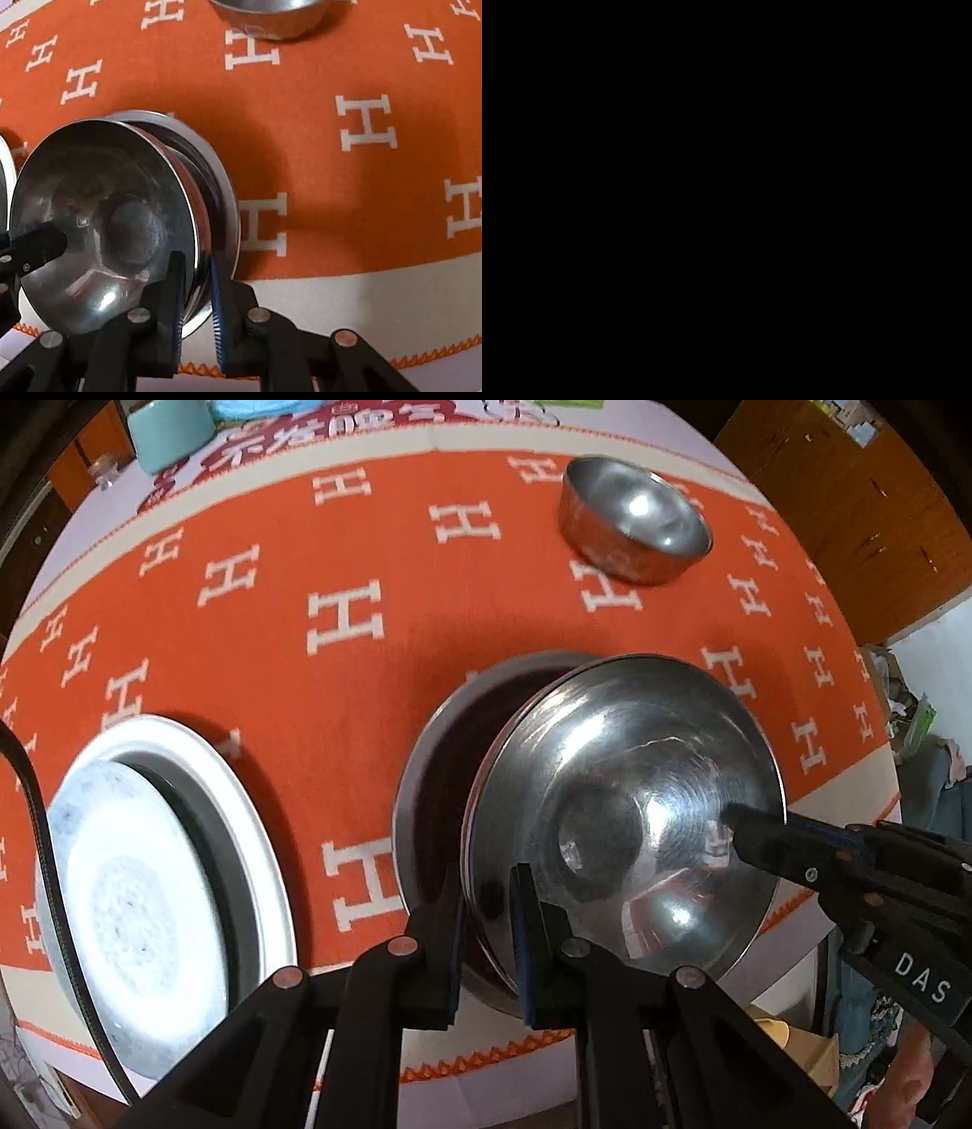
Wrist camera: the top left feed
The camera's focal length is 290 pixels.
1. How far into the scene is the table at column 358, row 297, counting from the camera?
~180 mm.
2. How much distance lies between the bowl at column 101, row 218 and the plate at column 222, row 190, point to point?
~80 mm.
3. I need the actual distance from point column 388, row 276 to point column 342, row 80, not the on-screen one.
~151 mm.
